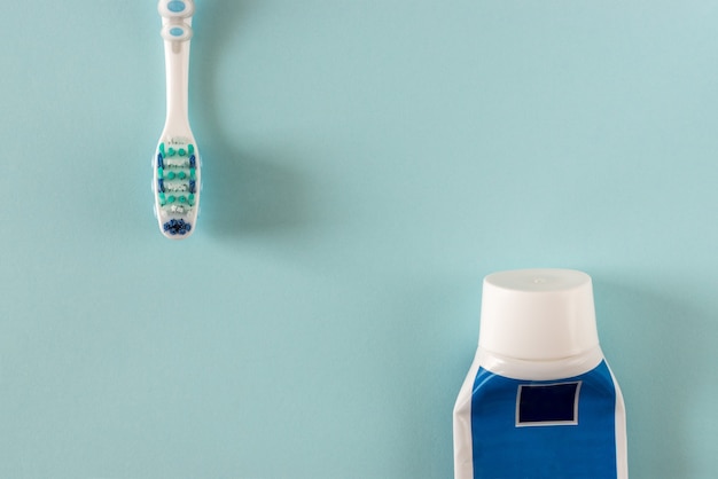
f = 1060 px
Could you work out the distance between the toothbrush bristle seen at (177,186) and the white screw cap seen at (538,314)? 110 mm
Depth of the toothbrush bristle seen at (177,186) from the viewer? 306 mm
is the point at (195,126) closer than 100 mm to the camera no
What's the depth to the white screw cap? 299 mm
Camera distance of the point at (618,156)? 321 mm
